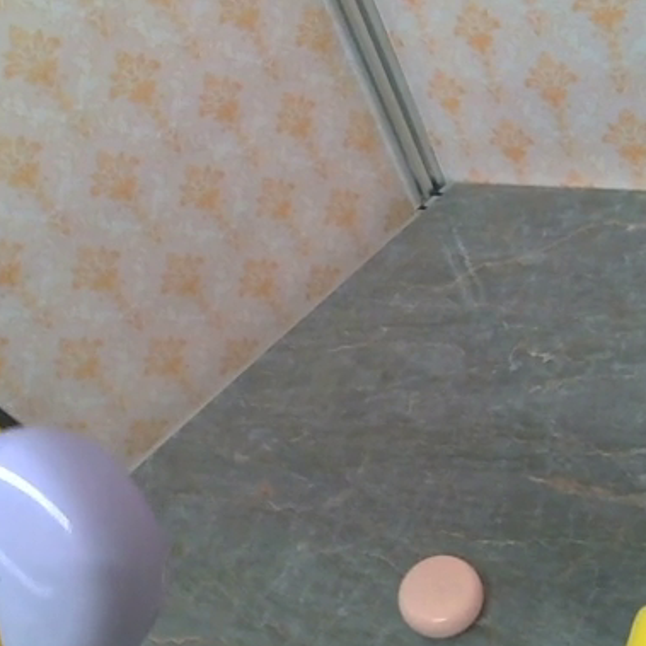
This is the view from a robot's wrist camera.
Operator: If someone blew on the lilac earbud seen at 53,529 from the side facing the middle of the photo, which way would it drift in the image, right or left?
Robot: left
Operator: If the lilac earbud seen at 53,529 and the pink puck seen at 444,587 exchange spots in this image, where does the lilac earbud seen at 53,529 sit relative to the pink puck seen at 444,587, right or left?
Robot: right
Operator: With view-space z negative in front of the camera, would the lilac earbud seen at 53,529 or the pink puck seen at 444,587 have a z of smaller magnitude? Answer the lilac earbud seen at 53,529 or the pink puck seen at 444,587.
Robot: the lilac earbud
